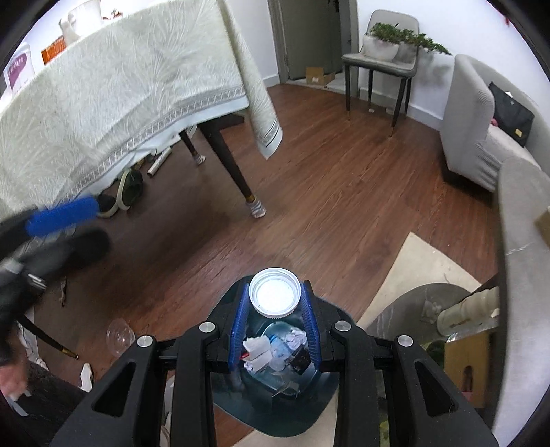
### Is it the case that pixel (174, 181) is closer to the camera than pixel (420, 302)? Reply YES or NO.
NO

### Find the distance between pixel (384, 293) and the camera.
0.549 m

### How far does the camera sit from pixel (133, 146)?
0.292 m

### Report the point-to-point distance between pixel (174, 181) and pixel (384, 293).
1.048 m

